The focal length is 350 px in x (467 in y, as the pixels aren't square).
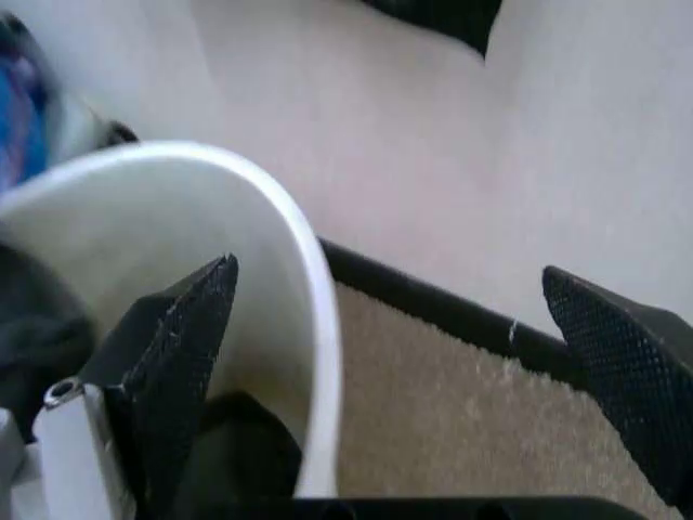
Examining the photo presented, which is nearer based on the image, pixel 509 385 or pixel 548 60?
pixel 548 60

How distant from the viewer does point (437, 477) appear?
0.37 meters

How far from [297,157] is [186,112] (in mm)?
165

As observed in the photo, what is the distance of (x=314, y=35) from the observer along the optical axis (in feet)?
0.99

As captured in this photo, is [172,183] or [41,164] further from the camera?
[41,164]

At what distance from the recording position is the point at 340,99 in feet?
1.07

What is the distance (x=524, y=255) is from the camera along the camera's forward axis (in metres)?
0.32

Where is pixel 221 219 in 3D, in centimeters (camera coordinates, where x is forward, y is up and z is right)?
(23.4, 2.1, -8.0)

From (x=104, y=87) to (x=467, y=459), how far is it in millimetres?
603

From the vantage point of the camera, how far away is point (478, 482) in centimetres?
36.5

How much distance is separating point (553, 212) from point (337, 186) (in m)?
0.21

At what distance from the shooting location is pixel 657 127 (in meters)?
0.22

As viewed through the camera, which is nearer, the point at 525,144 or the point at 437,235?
the point at 525,144

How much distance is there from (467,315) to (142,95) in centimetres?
47.2

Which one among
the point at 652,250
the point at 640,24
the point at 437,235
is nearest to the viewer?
the point at 640,24

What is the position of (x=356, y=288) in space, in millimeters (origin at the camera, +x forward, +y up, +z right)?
(479, -27, 19)

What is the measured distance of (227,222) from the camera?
9.21 inches

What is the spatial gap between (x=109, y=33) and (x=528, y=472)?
0.61 metres

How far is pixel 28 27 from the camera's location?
507mm

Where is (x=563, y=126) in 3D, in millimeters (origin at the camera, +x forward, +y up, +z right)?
(246, 71, 156)

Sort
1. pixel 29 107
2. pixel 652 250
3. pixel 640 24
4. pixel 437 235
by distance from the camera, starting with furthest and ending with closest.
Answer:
pixel 29 107
pixel 437 235
pixel 652 250
pixel 640 24

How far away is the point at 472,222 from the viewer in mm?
331

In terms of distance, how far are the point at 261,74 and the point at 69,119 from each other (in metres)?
0.39
